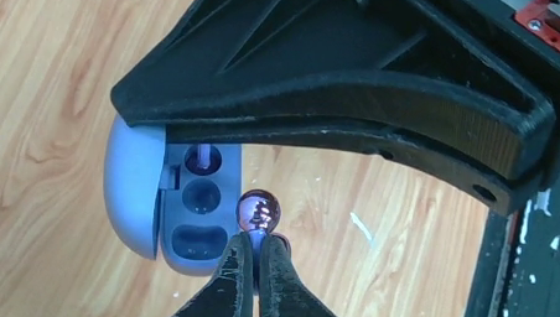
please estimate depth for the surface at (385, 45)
142 mm
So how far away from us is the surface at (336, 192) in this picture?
450 mm
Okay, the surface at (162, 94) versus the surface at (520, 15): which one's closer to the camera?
the surface at (520, 15)
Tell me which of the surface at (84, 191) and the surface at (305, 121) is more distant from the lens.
the surface at (84, 191)
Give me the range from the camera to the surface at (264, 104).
148 mm
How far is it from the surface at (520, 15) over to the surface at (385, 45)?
37 mm
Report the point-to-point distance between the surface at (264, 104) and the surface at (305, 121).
15 mm
